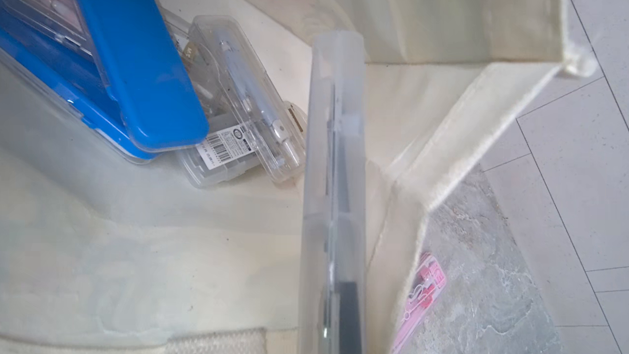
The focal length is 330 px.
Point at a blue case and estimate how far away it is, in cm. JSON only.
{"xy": [144, 75], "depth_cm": 21.9}
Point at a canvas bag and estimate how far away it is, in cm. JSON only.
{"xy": [49, 271], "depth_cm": 14.9}
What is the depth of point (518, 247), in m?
0.599
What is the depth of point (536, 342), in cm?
55.2
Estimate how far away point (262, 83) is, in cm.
27.9
